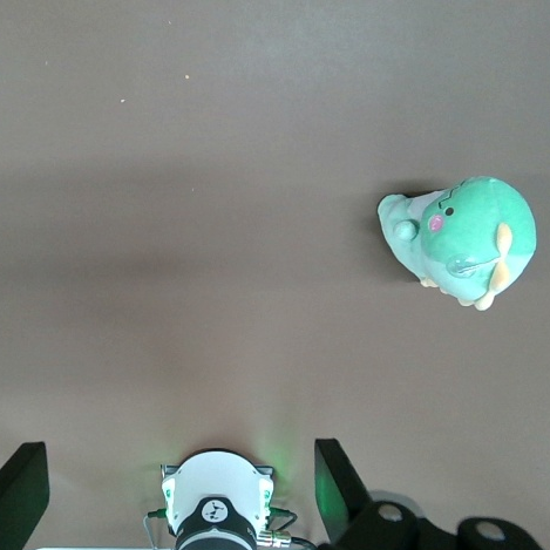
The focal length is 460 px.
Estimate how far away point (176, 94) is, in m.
0.545
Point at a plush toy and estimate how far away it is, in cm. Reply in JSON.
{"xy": [464, 237], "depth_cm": 43.0}
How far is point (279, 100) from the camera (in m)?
0.544
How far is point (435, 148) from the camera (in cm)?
55.7
